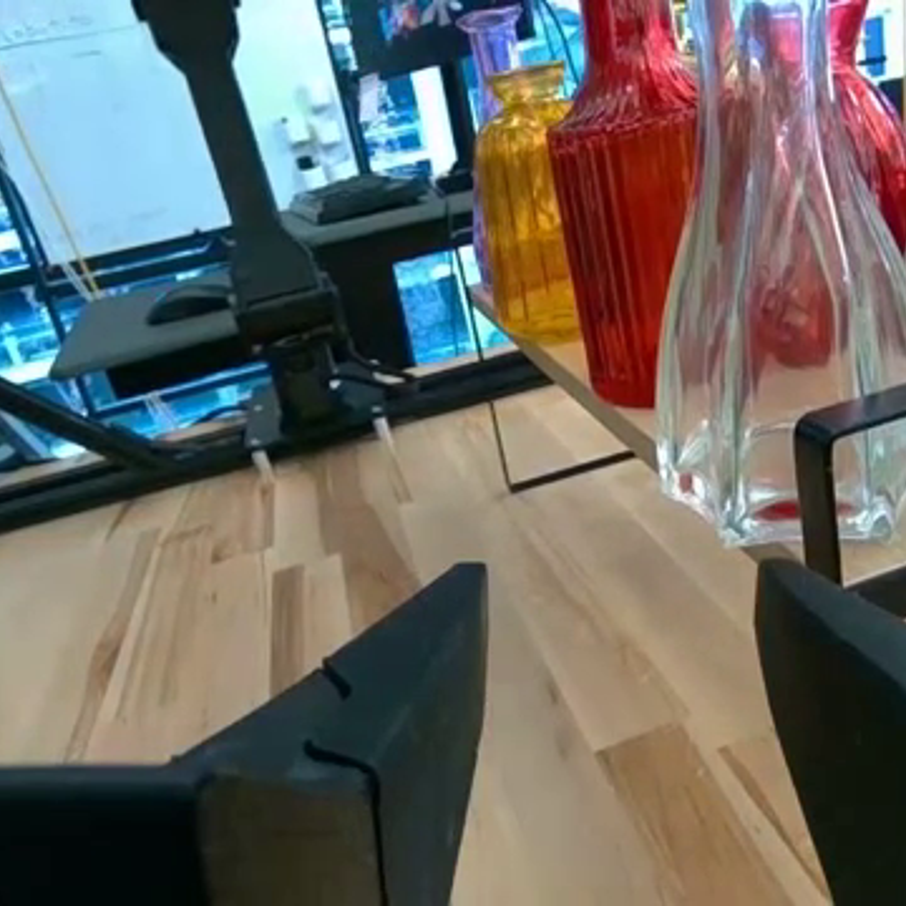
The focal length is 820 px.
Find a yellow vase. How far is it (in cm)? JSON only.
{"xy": [537, 310], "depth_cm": 36.6}
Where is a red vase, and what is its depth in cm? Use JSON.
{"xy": [625, 134], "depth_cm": 23.4}
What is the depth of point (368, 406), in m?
0.744
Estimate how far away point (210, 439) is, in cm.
77.1
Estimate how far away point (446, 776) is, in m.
0.080
